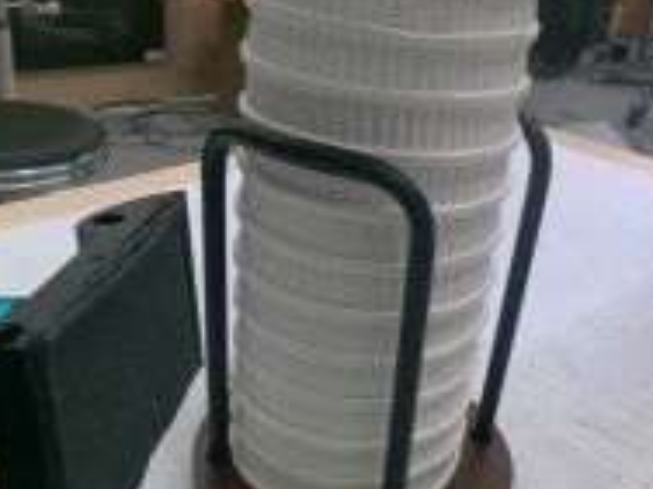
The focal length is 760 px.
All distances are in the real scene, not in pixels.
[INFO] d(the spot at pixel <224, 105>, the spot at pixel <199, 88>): 6.9 inches
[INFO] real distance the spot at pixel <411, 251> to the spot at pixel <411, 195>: 0.6 inches
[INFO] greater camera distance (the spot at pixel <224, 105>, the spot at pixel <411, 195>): the spot at pixel <224, 105>
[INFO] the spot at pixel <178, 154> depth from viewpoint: 94.6 inches
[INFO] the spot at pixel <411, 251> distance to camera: 6.9 inches
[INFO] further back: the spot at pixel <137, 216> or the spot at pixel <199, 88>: the spot at pixel <199, 88>
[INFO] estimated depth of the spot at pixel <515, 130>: 7.8 inches
